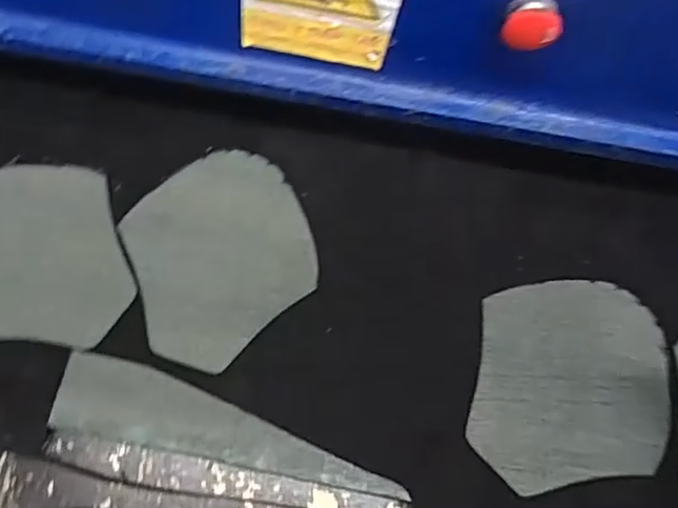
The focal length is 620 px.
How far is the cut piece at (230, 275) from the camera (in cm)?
62.5
